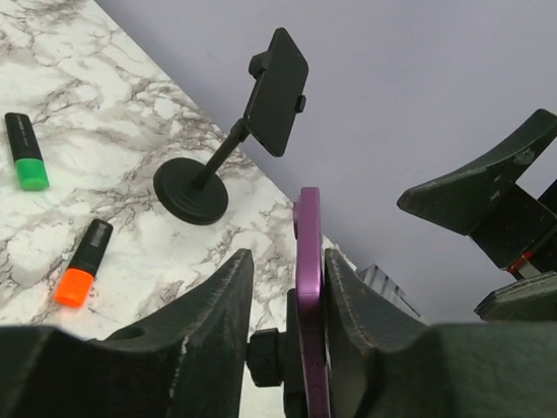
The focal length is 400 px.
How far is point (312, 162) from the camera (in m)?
0.73
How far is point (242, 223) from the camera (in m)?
0.62
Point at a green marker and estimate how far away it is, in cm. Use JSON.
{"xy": [26, 156], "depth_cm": 43.1}
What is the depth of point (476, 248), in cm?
69.2
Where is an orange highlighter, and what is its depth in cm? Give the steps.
Location: (78, 276)
Edges: (73, 257), (96, 269)
Apparent size = √((96 - 73)² + (269 - 257)²) = 26 px
Real size ≈ 2.6 cm
Distance from the camera = focal length · real size / apparent size = 400 · 2.6 / 26 = 40.0 cm
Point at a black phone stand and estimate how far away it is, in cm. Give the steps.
Location: (189, 188)
Edges: (174, 215), (305, 61)
Apparent size = √((305 - 174)² + (215 - 61)²) = 202 px
Real size ≈ 26.6 cm
Distance from the camera = focal length · real size / apparent size = 400 · 26.6 / 202 = 52.7 cm
